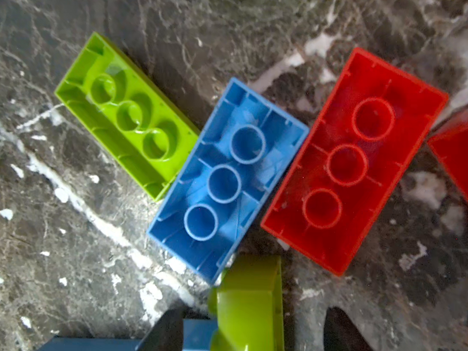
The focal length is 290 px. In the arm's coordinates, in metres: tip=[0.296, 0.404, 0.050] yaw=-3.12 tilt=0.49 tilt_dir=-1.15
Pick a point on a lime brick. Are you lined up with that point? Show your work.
Lime brick: at (250, 337)
Where the gripper would land: (248, 321)
Error right in the picture ≈ 0.001 m
Error up in the picture ≈ -0.006 m
Picture right, in the arm's axes = (cos(yaw), sin(yaw)) = (cos(-3.12), sin(-3.12)) = (-1.000, -0.022)
Picture up, in the arm's axes = (-sin(yaw), cos(yaw)) = (0.022, -1.000)
Move = error right × picture right + error up × picture up = 0.001 × (-1.000, -0.022) + (-0.006) × (0.022, -1.000) = (-0.001, 0.006) m
Goal = tip + move = (0.296, 0.404) + (-0.001, 0.006) = (0.295, 0.410) m
Length of the move = √((-0.001)² + 0.006²) = 0.006 m
Lined up (within 0.02 m)? 0.006 < 0.02, so yes
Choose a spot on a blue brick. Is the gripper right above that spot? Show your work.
Blue brick: at (228, 179)
Where the gripper would land: (248, 321)
Error right in the picture ≈ -0.011 m
Error up in the picture ≈ 0.042 m
Picture right, in the arm's axes = (cos(yaw), sin(yaw)) = (cos(-3.12), sin(-3.12)) = (-1.000, -0.022)
Picture up, in the arm's axes = (-sin(yaw), cos(yaw)) = (0.022, -1.000)
Move = error right × picture right + error up × picture up = -0.011 × (-1.000, -0.022) + 0.042 × (0.022, -1.000) = (0.012, -0.042) m
Goal = tip + move = (0.296, 0.404) + (0.012, -0.042) = (0.308, 0.362) m
Length of the move = √(0.012² + (-0.042)²) = 0.044 m
Lined up (within 0.02 m)? 0.044 ≥ 0.02, so no
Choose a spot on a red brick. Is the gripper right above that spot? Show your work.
Red brick: at (354, 161)
Where the gripper would land: (248, 321)
Error right in the picture ≈ 0.035 m
Error up in the picture ≈ 0.049 m
Picture right, in the arm's axes = (cos(yaw), sin(yaw)) = (cos(-3.12), sin(-3.12)) = (-1.000, -0.022)
Picture up, in the arm's axes = (-sin(yaw), cos(yaw)) = (0.022, -1.000)
Move = error right × picture right + error up × picture up = 0.035 × (-1.000, -0.022) + 0.049 × (0.022, -1.000) = (-0.034, -0.050) m
Goal = tip + move = (0.296, 0.404) + (-0.034, -0.050) = (0.262, 0.354) m
Length of the move = √((-0.034)² + (-0.050)²) = 0.060 m
Lined up (within 0.02 m)? 0.060 ≥ 0.02, so no
